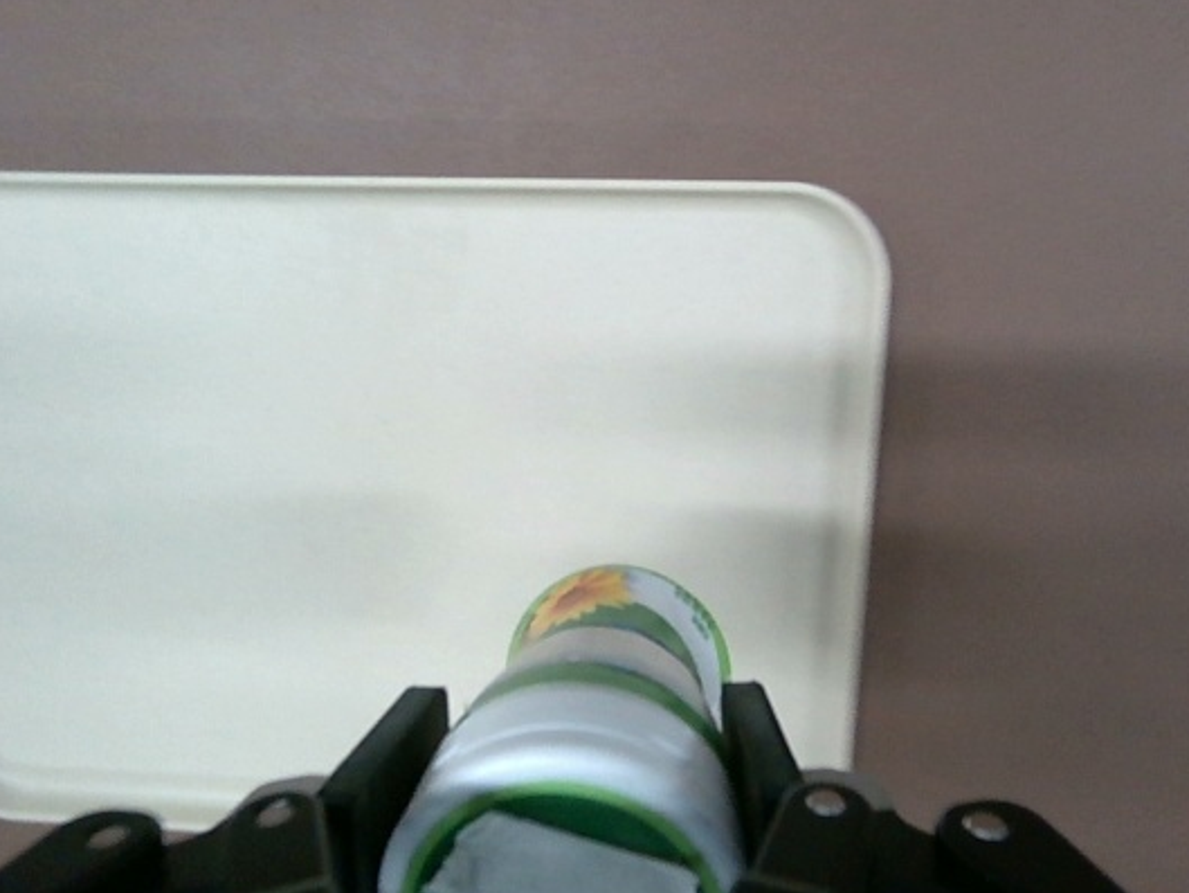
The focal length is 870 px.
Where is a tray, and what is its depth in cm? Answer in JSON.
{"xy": [360, 439], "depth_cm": 33.3}
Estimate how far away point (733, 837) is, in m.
0.120
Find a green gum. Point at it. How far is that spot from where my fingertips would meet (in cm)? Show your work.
Where the fingertips would meet: at (585, 712), depth: about 15.5 cm
Green gum: at (585, 729), depth: about 12.3 cm
Forward = object depth - fingertip depth = 12.3 - 15.5 = -3.2 cm
Right of the fingertips: about 0.2 cm
Down from the fingertips: about -0.8 cm
Total distance = sqrt(forward^2 + right^2 + down^2) = sqrt((-3.2)^2 + 0.2^2 + (-0.8)^2) = 3.3 cm
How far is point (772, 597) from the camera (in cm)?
33.5
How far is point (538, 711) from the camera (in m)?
0.127
